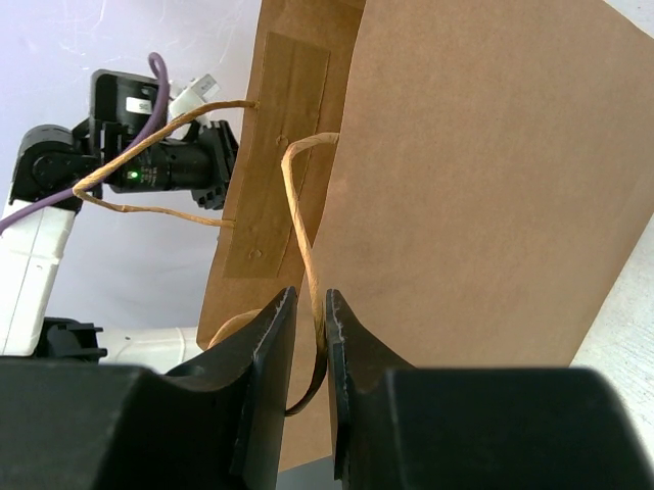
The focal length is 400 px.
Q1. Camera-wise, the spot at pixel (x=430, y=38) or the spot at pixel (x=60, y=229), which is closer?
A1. spot at pixel (x=430, y=38)

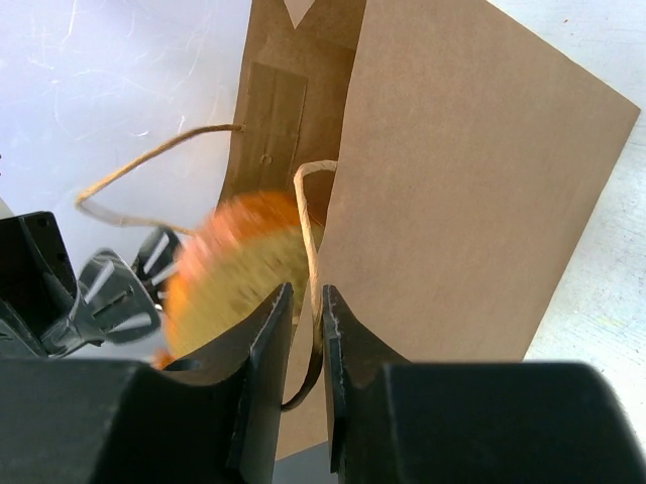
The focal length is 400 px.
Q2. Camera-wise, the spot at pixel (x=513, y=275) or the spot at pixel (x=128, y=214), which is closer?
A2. spot at pixel (x=513, y=275)

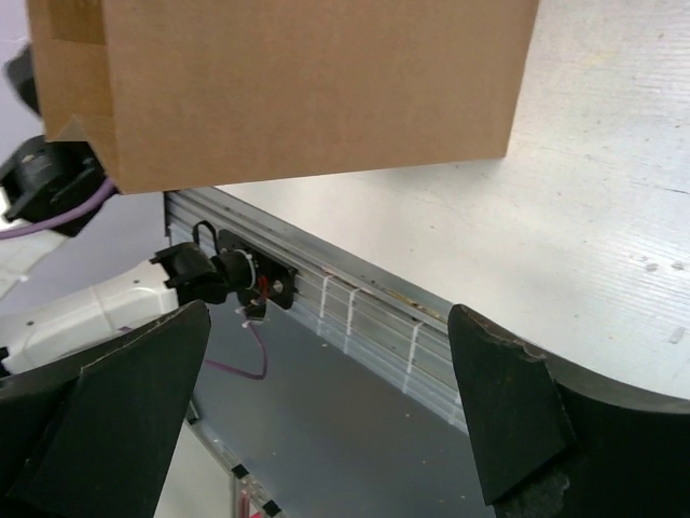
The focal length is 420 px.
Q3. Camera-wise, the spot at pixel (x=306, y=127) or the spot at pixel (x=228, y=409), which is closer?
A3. spot at pixel (x=306, y=127)

